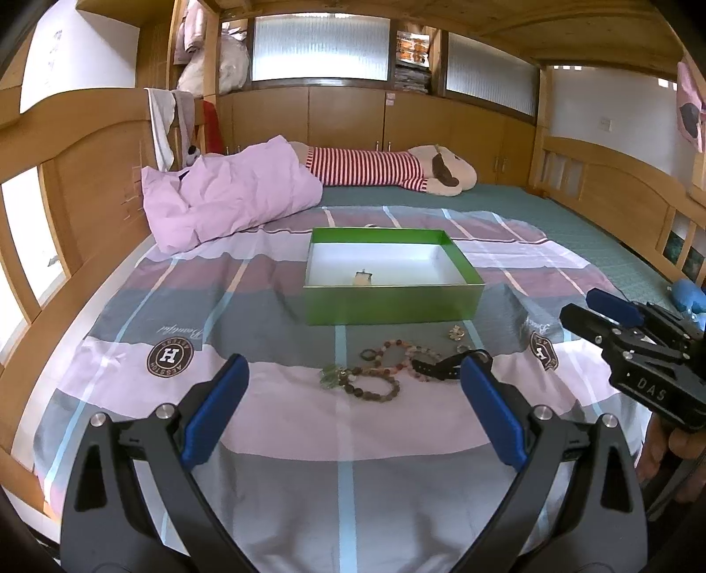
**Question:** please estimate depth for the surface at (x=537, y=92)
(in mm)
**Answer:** It's 1139 mm away.

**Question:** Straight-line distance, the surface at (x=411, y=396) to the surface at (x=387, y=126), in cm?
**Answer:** Approximately 129.8 cm.

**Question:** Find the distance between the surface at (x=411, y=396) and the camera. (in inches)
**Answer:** Close to 11.7 in.

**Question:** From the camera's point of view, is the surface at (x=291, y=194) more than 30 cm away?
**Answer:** Yes

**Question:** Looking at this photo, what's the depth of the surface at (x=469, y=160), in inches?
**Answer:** I'd say 53.5 in.

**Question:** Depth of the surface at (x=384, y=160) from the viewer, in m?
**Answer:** Depth: 1.105 m.

